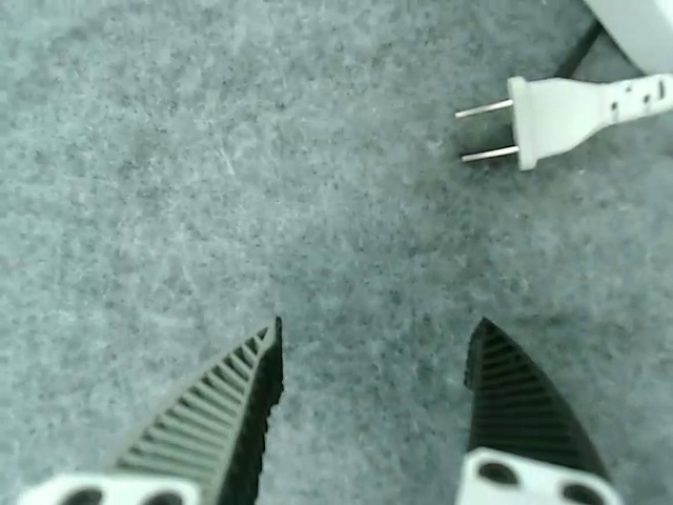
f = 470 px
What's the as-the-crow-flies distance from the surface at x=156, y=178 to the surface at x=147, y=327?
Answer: I get 4.4 cm.
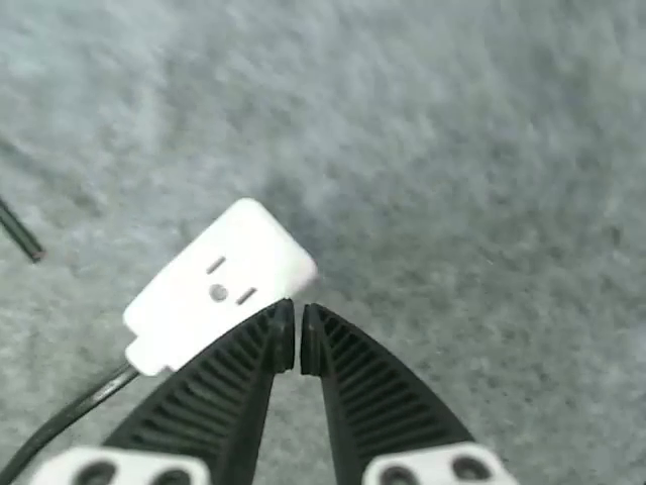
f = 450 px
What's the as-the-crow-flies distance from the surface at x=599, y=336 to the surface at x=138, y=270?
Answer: I get 15.4 cm.
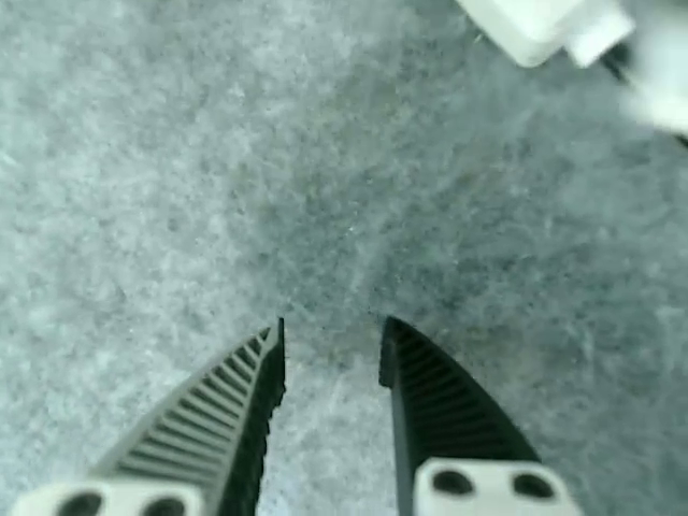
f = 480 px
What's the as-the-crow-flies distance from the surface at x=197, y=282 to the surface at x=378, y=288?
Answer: I get 5.2 cm.
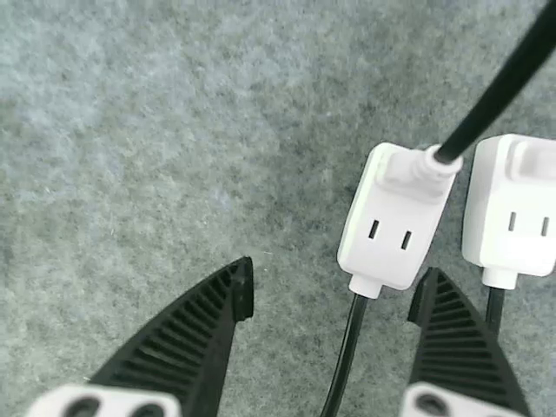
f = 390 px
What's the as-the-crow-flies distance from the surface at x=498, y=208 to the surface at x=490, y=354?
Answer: I get 7.2 cm.
